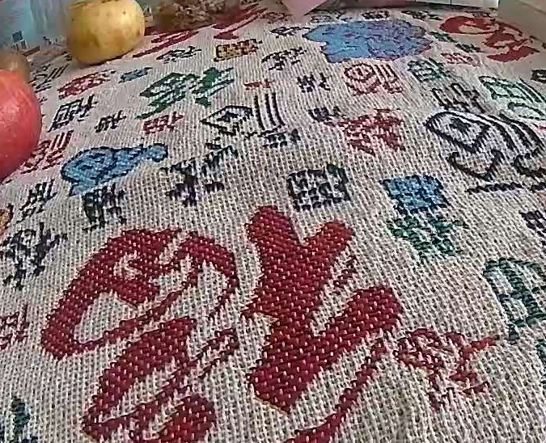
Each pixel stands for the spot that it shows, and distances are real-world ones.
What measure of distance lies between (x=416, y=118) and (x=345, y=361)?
127 millimetres

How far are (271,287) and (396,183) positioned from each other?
7.1 cm

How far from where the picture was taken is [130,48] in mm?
392

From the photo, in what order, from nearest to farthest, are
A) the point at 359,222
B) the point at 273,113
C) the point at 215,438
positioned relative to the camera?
the point at 215,438 < the point at 359,222 < the point at 273,113

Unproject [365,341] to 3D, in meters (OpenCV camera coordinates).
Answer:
(0.027, 0.035, 0.140)

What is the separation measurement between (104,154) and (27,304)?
0.331ft

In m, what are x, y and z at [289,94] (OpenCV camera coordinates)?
(0.006, -0.071, 0.273)

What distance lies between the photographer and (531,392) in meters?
0.114

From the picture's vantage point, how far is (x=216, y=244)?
0.184m

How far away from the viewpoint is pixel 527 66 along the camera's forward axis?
0.295 m

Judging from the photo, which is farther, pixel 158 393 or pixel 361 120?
pixel 361 120

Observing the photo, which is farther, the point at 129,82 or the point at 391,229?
the point at 129,82

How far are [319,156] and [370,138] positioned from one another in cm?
2.4

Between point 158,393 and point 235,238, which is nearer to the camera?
point 158,393

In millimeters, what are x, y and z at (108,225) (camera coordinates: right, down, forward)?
(-69, -1, 201)

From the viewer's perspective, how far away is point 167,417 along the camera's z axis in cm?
13.0

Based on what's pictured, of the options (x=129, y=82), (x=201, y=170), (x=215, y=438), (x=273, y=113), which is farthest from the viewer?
(x=129, y=82)

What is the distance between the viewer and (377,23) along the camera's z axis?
0.379 meters

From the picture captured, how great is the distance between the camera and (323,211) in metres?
0.189

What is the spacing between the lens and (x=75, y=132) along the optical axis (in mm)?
285

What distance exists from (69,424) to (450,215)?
5.92 inches

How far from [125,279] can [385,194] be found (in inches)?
4.06

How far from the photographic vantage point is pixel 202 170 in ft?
0.680
